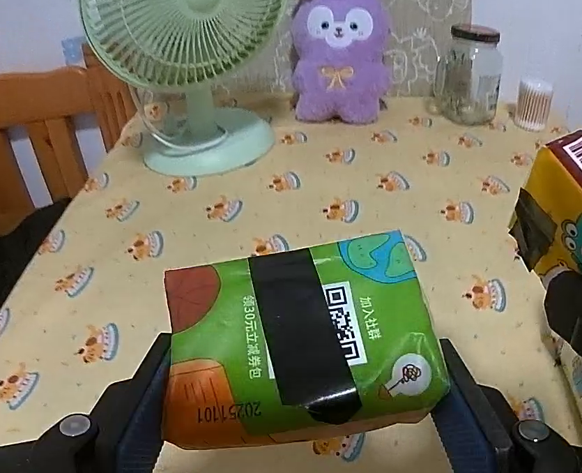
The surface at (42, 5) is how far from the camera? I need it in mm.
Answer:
Approx. 569 mm
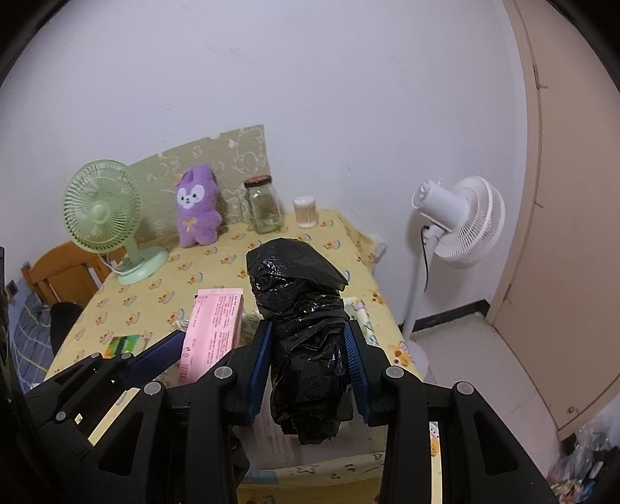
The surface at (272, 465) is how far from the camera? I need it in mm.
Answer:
Approx. 169 mm
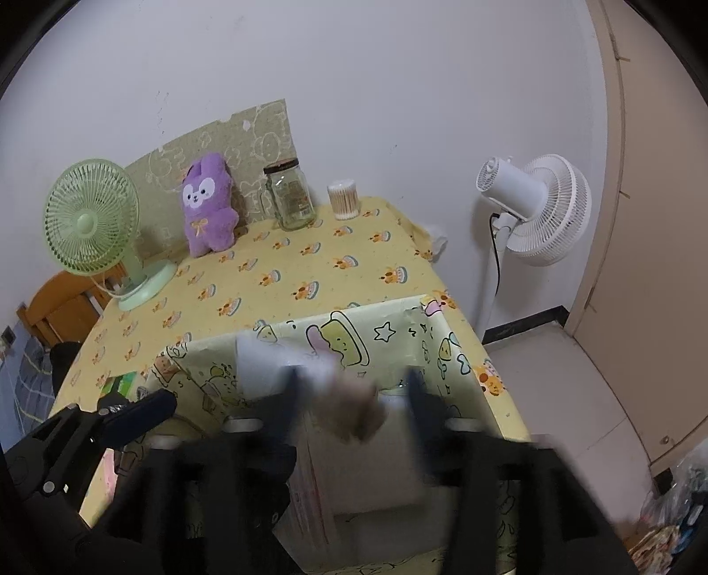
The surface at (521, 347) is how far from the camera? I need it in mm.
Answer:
Approx. 1053 mm
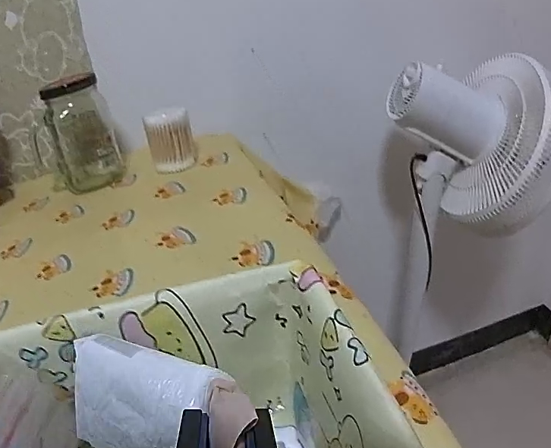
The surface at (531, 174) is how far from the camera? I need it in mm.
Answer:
Approx. 541 mm
